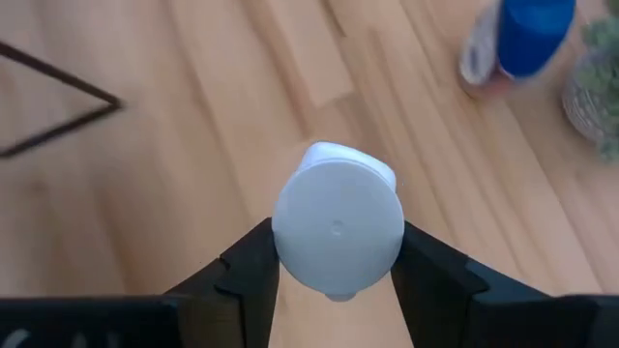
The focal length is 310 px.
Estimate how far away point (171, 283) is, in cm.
29.4
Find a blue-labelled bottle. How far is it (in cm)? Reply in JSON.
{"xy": [516, 38], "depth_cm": 20.3}
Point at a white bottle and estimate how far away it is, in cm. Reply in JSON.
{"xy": [338, 217], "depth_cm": 9.2}
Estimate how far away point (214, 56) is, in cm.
30.8
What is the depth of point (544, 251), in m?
0.269
